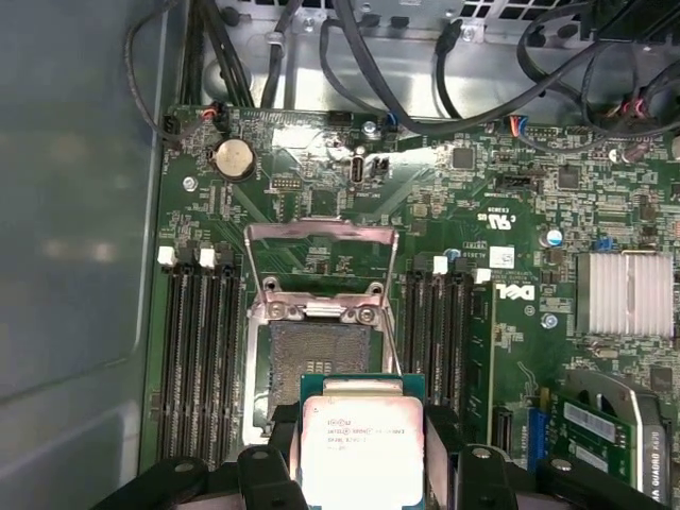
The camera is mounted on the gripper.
Between point (256, 454) and the socket at pixel (320, 361), which is at greater depth?

the socket at pixel (320, 361)

What is the Euclidean distance between the cpu at pixel (359, 440) and the socket at pixel (320, 361)?

~0.080 m

Which is farther away in this picture, point (651, 370) or the cpu at pixel (359, 440)?

point (651, 370)

Please report the distance between the lens and point (188, 453).

~0.217 m

What's the camera depth reading for point (668, 133)?

~0.232 m

What's the depth of point (341, 73) in this frame?

~0.246 m

Give the depth of point (66, 339) relative to the camera.

~0.158 m

is point (177, 181) further away than 0.41 m from cam

nope

